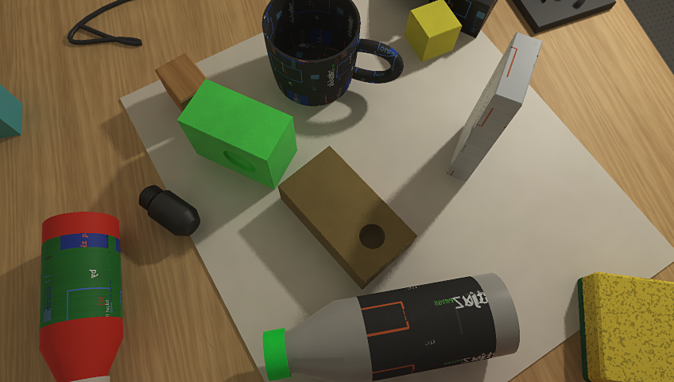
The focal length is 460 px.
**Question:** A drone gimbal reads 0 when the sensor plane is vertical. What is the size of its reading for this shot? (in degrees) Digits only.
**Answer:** 69

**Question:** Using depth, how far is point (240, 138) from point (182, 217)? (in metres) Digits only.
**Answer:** 0.070

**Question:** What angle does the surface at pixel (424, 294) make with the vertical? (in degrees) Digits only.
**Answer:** 47

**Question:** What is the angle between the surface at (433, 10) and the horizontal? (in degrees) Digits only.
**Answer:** 0

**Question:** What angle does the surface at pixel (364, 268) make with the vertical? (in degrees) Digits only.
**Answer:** 90

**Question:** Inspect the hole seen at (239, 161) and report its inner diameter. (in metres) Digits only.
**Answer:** 0.026

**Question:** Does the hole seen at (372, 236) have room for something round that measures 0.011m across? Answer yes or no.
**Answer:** Yes

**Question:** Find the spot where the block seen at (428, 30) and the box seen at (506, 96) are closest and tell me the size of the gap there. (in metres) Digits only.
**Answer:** 0.069

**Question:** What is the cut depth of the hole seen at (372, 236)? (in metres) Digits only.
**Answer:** 0.015

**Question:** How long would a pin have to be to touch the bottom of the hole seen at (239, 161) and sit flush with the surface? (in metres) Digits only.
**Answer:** 0.003

